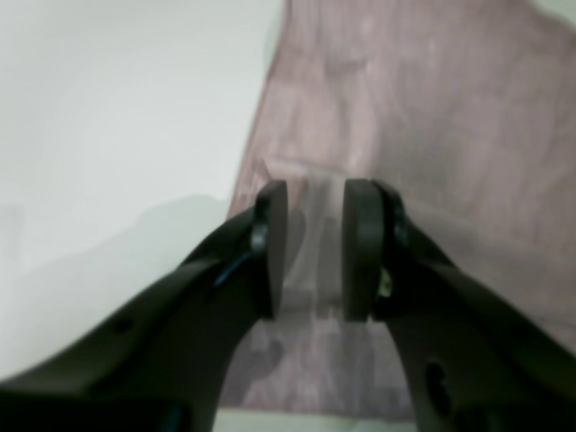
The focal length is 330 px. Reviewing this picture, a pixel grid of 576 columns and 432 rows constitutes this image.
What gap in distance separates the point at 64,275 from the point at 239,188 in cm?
7.8

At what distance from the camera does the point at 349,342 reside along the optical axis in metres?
0.174

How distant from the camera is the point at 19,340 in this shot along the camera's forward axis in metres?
0.137

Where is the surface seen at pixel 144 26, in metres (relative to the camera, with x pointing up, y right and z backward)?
(0.081, -0.060, -0.148)

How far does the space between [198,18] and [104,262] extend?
0.114 meters

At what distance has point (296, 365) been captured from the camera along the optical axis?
6.61 inches

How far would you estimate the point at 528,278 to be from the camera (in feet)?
0.690

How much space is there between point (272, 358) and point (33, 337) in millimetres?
98

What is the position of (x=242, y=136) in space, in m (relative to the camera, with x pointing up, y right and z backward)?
(0.038, -0.021, -0.159)

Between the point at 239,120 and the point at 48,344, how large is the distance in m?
0.121

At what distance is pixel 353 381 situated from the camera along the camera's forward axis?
174mm

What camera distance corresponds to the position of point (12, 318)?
0.136m

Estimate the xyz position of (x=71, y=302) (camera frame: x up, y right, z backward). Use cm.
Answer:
(-3.5, -8.6, -14.1)

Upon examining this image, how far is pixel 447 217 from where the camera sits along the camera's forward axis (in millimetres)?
196

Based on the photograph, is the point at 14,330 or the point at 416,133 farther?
the point at 416,133

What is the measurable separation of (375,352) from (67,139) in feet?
0.581

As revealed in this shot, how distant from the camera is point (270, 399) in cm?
16.5

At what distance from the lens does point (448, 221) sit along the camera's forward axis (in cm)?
19.5

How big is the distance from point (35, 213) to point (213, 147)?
0.073m

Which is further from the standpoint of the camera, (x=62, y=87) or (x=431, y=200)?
(x=431, y=200)

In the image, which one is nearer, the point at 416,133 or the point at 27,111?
the point at 27,111
